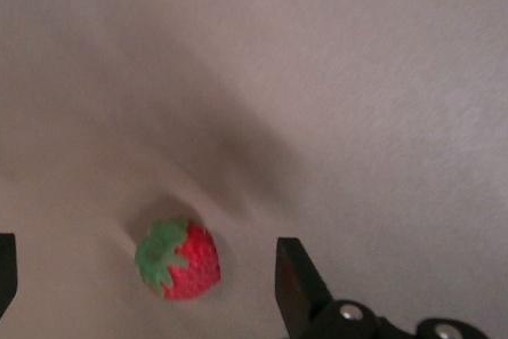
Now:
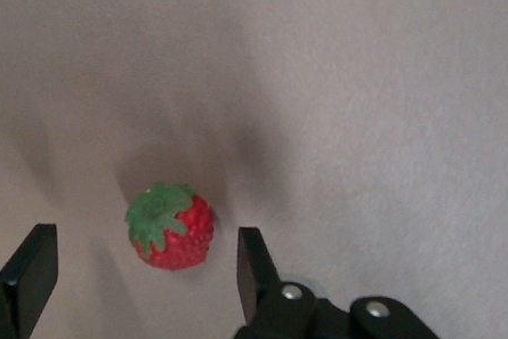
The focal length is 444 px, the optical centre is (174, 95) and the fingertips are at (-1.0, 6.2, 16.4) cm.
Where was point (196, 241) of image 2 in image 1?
[202, 267]
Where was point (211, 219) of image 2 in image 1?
[211, 242]
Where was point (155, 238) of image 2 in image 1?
[162, 277]
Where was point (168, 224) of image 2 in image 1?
[170, 261]
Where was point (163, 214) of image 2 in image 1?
[164, 252]
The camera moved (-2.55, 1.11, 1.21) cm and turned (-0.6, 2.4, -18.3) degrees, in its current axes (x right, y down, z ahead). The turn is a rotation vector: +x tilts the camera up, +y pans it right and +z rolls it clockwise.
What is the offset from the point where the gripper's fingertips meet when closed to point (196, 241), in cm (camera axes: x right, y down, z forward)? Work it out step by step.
Match in image 1: (202, 267)
Lens distortion: small
Corrected for the turn = (202, 267) rotated by (0.6, -2.4, 18.3) degrees = (129, 259)
Shift in x = 129 - 196 = -67 px
Pixels from centre = 129 - 174 = -45 px
Depth = (focal length · move right - pixels from centre · move ahead) / shift = (444 · (-2.55) - (-45) · 1.21) / (-67) = (-1132.2 - (-54.45)) / (-67) = -1077.75 / (-67) = 16.1 cm
Right of the camera = (x - centre x) · depth / focal length = (196 - 174) · 16.1 / 444 = 0.8 cm
Down from the camera = (y - centre y) · depth / focal length = (241 - 95) · 16.1 / 444 = 5.3 cm
Offset = (right, down, depth) - fingertips = (0.8, 5.3, 16.1) - (-1.0, 6.2, 16.4) = (1.8, -0.9, -0.3) cm
Is that point where the fingertips would close? yes
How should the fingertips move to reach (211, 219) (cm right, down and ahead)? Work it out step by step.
Match in image 1: (211, 242)
Lens distortion: small
Corrected for the turn = (211, 242) rotated by (0.6, -2.4, 18.3) degrees = (145, 238)
Shift in x = 145 - 211 = -66 px
Pixels from centre = 145 - 174 = -29 px
Depth = (focal length · move right - pixels from centre · move ahead) / shift = (444 · (-2.55) - (-29) · 1.21) / (-66) = (-1132.2 - (-35.09)) / (-66) = -1097.11 / (-66) = 16.6 cm
Right of the camera = (x - centre x) · depth / focal length = (211 - 174) · 16.6 / 444 = 1.4 cm
Down from the camera = (y - centre y) · depth / focal length = (219 - 95) · 16.6 / 444 = 4.6 cm
Offset = (right, down, depth) - fingertips = (1.4, 4.6, 16.6) - (-1.0, 6.2, 16.4) = (2.4, -1.6, 0.2) cm
Is that point where the fingertips would close? maybe
